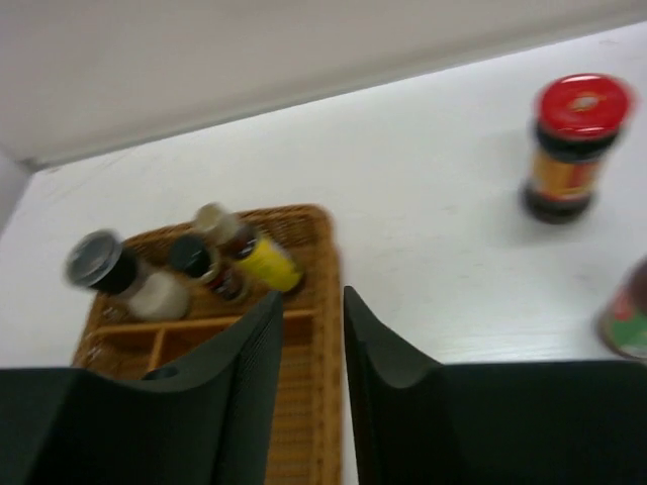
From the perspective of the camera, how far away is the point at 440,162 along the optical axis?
1.589 ft

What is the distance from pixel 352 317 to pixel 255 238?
26.1cm

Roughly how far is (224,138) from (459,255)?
41.7 cm

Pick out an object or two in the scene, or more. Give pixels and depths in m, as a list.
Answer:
- table (435, 203): 0.458 m
- red-lidded jar (568, 152): 0.312 m

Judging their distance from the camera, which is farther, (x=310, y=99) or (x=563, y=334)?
(x=310, y=99)

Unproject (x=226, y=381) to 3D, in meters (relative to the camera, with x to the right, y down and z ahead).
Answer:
(-0.017, 0.024, 0.071)

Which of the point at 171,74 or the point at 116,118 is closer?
the point at 171,74

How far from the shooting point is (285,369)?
40.2 centimetres

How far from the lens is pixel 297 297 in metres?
0.440

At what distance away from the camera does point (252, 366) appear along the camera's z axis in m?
0.087

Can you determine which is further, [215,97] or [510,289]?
[215,97]

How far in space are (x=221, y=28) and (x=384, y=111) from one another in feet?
0.836

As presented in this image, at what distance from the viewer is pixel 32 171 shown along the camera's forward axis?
0.825 m

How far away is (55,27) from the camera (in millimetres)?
555

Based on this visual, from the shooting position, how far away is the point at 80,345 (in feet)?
1.424

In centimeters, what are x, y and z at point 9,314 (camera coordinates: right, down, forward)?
(-47.3, 10.3, 58.8)

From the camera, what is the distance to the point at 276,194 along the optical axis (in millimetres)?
541

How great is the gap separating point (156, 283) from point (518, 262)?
382mm
